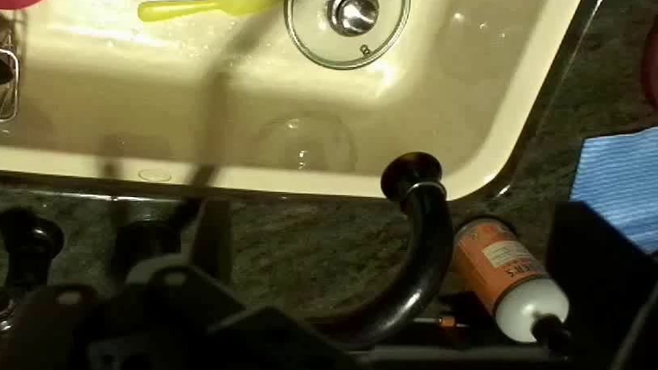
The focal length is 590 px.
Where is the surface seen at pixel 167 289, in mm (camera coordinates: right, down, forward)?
(-31, 20, 111)

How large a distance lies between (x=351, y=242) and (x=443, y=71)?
25.8 cm

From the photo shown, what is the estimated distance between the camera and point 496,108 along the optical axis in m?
0.670

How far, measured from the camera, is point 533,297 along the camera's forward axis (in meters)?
0.642

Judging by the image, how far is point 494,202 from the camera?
2.418ft

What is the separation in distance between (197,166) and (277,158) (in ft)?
0.310

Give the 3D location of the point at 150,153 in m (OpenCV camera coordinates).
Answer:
(-0.172, -0.030, 0.555)

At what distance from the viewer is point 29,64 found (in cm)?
59.6

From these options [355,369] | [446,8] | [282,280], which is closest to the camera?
[355,369]

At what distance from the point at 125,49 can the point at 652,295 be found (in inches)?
24.46

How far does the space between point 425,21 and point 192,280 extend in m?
0.663

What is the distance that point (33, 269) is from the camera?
0.489m

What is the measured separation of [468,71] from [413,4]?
10.4 cm

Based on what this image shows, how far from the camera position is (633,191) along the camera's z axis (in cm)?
79.6

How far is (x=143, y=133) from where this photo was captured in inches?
22.69

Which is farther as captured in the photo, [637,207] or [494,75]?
[637,207]

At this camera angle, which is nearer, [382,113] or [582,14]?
[582,14]

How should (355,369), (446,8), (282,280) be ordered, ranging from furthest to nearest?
(446,8)
(282,280)
(355,369)

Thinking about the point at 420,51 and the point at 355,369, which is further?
the point at 420,51

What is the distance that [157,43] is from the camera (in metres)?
0.648

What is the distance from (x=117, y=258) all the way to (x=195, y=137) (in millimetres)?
148

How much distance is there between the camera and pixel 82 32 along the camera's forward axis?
2.027ft

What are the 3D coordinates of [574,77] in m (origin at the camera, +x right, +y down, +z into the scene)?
(0.271, -0.120, 0.677)
